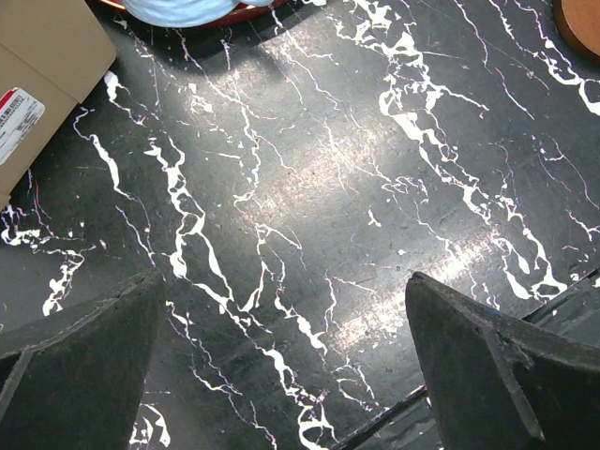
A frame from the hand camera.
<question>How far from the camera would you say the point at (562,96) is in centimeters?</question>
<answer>The depth is 34.4 cm.</answer>
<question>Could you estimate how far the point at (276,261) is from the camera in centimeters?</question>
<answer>It's 32.5 cm away.</answer>
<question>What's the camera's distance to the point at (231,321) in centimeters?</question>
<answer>Roughly 31.9 cm from the viewpoint.</answer>
